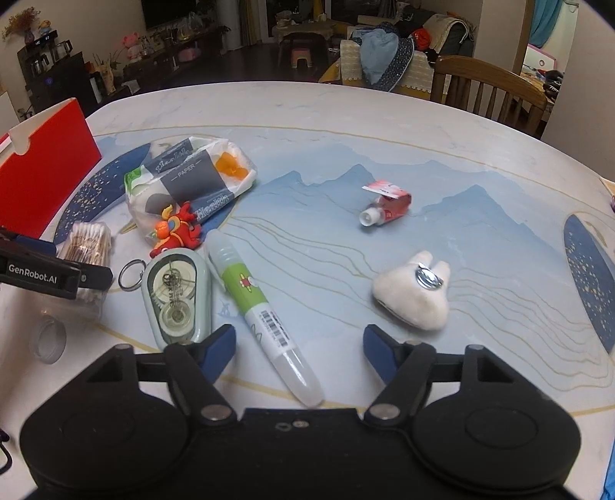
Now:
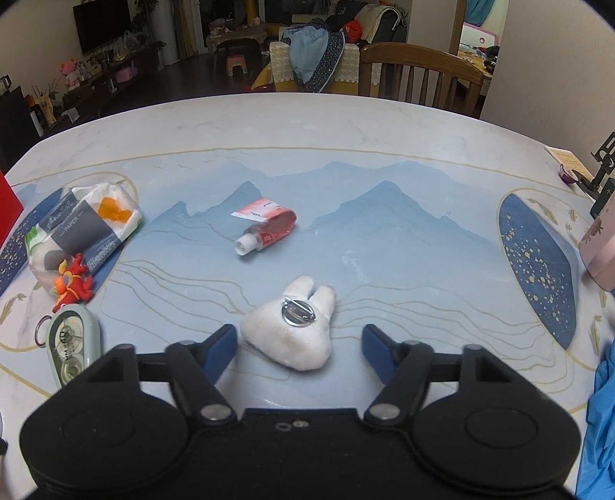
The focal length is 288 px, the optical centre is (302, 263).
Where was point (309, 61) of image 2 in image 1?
[379, 63]
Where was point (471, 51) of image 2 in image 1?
[531, 72]
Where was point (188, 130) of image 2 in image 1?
[288, 109]
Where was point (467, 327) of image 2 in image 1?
[541, 317]
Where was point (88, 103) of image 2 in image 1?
[149, 77]
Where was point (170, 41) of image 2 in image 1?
[234, 27]
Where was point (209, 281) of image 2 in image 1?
[331, 245]
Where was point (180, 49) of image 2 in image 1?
[243, 36]
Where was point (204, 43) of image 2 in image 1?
[269, 33]
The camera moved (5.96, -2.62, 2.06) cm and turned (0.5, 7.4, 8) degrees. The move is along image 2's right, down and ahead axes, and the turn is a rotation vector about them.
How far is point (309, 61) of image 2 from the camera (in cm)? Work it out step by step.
In image 1: (379, 63)
Lens distortion: too large to triangulate
Estimated depth ≈ 131.7 cm
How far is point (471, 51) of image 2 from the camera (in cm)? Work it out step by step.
In image 1: (531, 72)
Lens distortion: too large to triangulate
Estimated depth ≈ 288.8 cm
